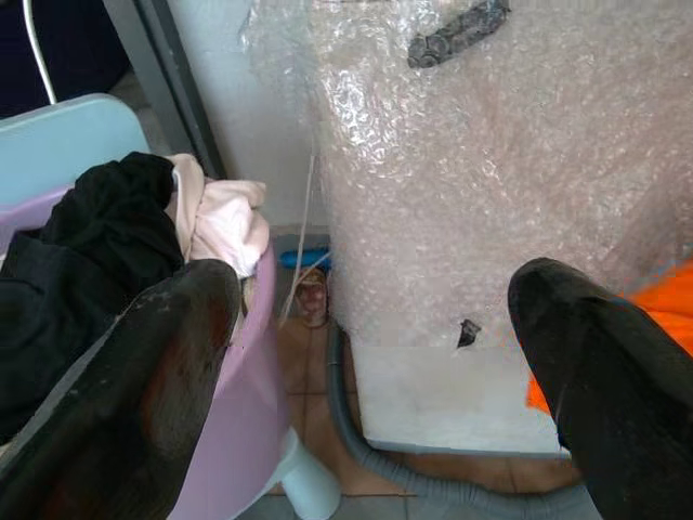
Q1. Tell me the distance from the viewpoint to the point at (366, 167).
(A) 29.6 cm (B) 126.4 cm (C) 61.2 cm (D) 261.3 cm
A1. A

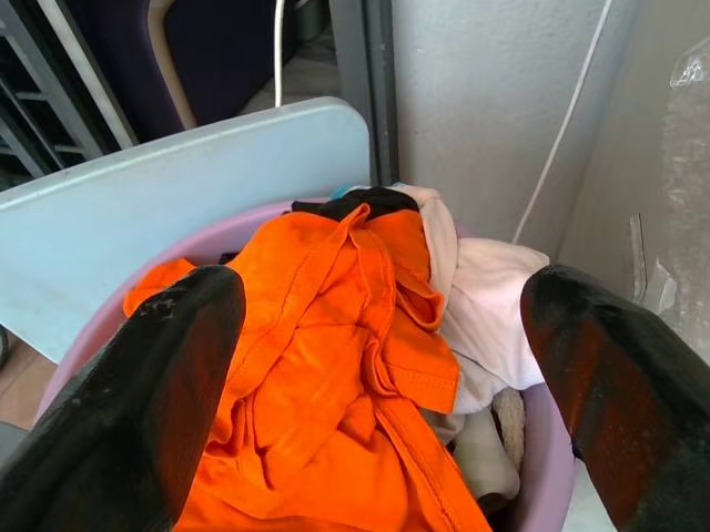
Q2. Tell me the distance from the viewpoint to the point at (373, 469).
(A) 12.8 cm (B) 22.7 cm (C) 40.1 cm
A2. B

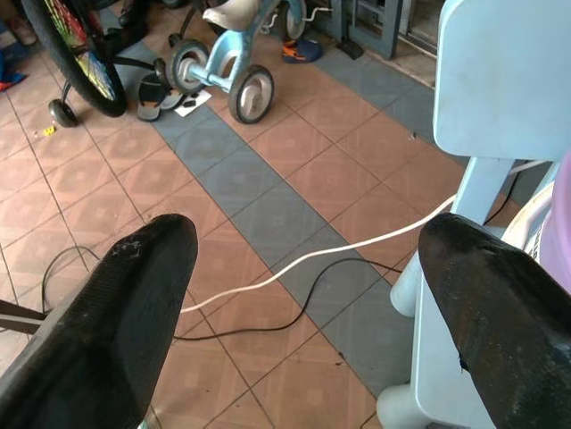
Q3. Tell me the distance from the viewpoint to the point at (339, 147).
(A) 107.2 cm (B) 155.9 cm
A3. A

